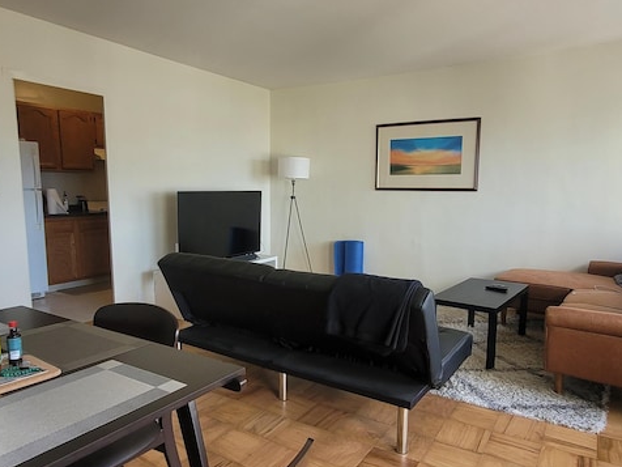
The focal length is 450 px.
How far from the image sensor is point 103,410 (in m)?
1.03

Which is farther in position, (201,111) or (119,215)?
(201,111)

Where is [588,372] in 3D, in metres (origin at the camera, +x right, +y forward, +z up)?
(1.59, 2.52, -0.80)

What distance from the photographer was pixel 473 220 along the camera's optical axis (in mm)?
4687

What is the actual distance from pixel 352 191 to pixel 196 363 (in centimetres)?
427

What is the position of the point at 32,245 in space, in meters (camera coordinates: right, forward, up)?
(-2.93, 4.72, -0.13)

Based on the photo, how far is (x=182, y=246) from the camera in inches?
175

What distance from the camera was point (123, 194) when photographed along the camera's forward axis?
4.16 metres

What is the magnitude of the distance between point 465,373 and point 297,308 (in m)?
1.49

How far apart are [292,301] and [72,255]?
13.5ft

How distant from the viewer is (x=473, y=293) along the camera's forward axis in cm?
342

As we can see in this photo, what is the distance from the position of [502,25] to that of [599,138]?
4.75ft

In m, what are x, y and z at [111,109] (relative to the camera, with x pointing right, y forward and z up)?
(-1.77, 4.00, 1.10)

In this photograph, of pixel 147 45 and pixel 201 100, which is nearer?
pixel 147 45

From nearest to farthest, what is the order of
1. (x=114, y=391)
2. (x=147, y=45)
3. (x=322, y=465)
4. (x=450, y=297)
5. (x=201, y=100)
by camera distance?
(x=114, y=391)
(x=322, y=465)
(x=450, y=297)
(x=147, y=45)
(x=201, y=100)

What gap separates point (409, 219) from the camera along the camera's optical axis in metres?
5.06

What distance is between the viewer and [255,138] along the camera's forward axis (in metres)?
5.73

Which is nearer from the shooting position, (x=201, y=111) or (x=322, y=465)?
(x=322, y=465)

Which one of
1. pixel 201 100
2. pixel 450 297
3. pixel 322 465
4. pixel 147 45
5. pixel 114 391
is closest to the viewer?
pixel 114 391

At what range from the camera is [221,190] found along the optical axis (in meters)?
5.18

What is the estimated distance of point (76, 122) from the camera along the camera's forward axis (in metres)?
5.63

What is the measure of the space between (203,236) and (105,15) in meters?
2.11

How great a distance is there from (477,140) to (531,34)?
1.12 meters
